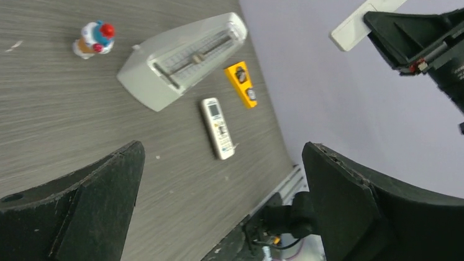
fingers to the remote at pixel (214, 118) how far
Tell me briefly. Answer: 0.416 m away.
